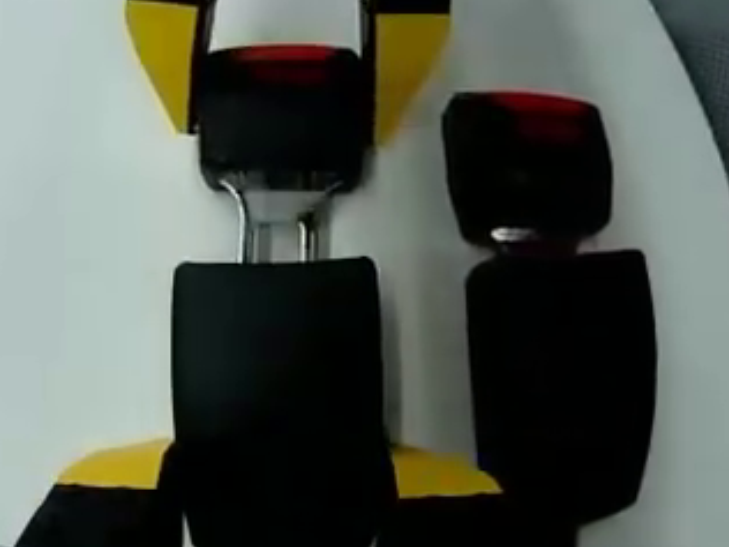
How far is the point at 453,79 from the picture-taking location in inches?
6.91

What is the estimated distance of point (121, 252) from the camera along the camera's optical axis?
0.144 m

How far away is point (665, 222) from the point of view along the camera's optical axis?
0.170 metres

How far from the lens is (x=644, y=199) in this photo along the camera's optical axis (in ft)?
0.563

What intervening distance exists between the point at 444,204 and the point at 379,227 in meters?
0.024

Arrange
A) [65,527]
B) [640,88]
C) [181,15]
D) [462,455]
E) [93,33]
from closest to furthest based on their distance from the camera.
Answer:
[65,527], [181,15], [462,455], [93,33], [640,88]

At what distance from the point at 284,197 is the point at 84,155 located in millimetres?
76

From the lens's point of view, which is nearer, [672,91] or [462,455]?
[462,455]

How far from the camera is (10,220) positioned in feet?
0.463

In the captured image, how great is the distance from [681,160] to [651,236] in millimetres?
45

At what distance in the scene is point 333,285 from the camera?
0.385 ft

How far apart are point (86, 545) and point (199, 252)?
0.101 m

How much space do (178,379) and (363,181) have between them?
87 mm

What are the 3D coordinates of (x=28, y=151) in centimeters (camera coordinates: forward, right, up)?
(14.8, -12.4, 4.3)

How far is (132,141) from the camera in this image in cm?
15.4

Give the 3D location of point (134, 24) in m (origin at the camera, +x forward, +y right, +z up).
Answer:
(0.115, -0.063, 0.070)

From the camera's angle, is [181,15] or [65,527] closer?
[65,527]

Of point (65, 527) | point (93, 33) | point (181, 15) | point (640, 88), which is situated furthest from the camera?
point (640, 88)

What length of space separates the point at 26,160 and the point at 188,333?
10.6 centimetres

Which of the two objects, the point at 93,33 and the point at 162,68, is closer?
the point at 162,68

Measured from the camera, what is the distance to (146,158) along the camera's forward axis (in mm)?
153

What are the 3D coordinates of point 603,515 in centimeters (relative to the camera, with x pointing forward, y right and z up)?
(12.3, 7.4, -7.3)

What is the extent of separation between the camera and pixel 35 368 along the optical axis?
0.427 feet
